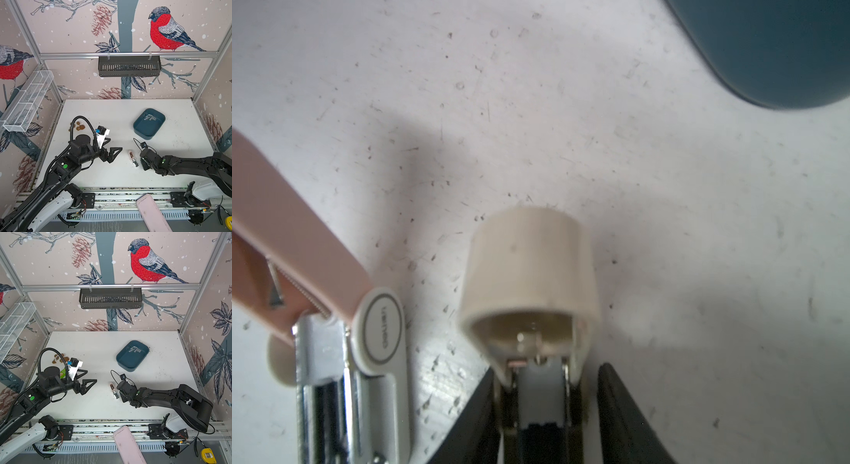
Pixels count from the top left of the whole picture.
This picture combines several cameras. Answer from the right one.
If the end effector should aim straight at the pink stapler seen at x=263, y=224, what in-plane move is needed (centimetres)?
Left: 6.0 cm, then up: 6.3 cm.
